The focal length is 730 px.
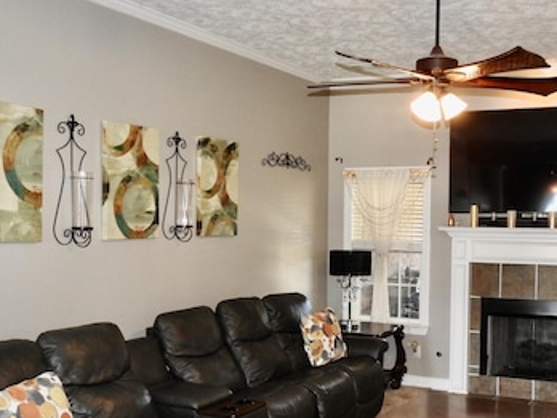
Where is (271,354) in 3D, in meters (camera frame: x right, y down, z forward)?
(-0.05, 1.07, 5.34)

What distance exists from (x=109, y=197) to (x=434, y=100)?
2.15m

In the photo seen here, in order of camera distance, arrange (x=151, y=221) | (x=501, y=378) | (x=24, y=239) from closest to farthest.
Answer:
(x=24, y=239) < (x=151, y=221) < (x=501, y=378)

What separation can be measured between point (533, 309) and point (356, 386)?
2059 millimetres

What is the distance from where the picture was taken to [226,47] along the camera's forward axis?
586cm

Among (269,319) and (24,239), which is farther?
(269,319)

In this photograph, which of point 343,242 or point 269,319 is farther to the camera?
point 343,242

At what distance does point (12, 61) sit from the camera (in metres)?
4.24

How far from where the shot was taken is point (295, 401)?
4.68m

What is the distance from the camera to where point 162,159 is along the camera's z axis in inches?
208

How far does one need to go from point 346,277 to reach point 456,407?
2904 millimetres

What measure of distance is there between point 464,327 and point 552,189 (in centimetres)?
150

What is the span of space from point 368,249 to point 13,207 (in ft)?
12.7

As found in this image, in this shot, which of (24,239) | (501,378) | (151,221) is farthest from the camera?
(501,378)

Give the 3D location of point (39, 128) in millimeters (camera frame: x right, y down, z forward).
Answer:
(-1333, -441, 4358)

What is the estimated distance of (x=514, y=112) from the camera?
21.4ft

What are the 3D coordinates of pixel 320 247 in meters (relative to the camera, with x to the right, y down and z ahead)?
(0.43, 0.39, 7.30)

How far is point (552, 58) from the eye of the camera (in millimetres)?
6031

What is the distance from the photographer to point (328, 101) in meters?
7.49

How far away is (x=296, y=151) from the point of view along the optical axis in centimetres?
689

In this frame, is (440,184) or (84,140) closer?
(84,140)

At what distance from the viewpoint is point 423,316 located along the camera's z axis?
694 cm

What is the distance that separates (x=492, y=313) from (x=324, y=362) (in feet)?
6.28
